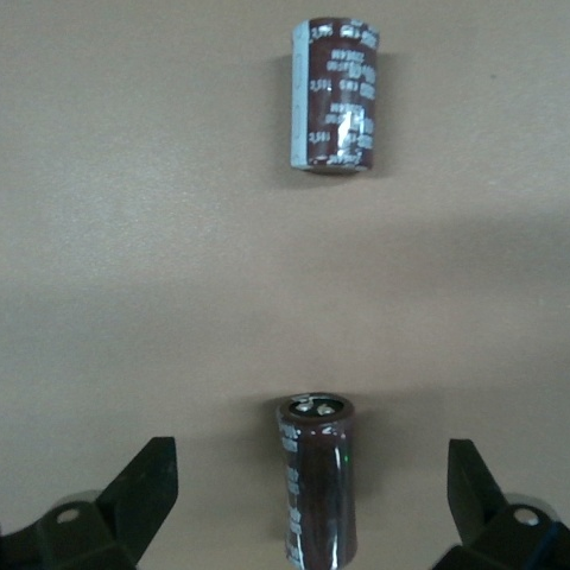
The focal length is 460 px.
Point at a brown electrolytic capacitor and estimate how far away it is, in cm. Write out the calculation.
Pixel: (315, 420)
Edge pixels: (287, 482), (352, 480)
Size in the image = √((352 − 287)² + (482 − 480)²) = 65 px
Actual size ≈ 2.4 cm
Distance from the camera = focal length × actual size ÷ size in the image = 460 × 2.4 ÷ 65 = 17.0 cm
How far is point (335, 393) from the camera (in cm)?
19.2
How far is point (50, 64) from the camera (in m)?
0.174
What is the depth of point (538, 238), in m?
0.182
